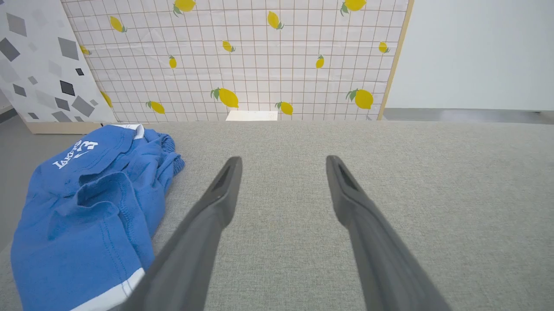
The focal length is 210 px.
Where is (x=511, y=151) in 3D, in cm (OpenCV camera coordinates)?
(39.9, 0.8, 33.5)

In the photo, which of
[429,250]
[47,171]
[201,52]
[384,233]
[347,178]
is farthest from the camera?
[201,52]

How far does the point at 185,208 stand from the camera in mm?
259

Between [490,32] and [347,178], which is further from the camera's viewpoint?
[490,32]

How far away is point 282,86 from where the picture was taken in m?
0.896

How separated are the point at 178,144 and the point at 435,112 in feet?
4.167

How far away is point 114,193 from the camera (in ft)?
0.739

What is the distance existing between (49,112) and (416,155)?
1562 millimetres

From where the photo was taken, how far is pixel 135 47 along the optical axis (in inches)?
32.48

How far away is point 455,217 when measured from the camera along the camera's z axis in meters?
0.234

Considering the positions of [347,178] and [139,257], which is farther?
[139,257]

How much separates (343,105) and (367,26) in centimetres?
31.1

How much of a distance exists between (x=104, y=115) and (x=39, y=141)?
17.87 inches

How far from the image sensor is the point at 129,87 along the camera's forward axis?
929mm

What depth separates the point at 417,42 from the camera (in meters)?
0.909

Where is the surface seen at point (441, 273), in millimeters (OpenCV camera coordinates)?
(156, 120, 189)

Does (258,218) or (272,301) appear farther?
(258,218)

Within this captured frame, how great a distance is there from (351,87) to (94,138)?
0.857 metres

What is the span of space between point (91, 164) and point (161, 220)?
135mm

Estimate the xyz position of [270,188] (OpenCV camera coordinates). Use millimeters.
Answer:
(-7, 56, 279)

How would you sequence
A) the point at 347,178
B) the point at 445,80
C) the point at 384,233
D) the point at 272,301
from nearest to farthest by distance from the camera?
1. the point at 384,233
2. the point at 347,178
3. the point at 272,301
4. the point at 445,80

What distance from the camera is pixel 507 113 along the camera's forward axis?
1.082 m

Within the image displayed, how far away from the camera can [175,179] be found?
11.85 inches
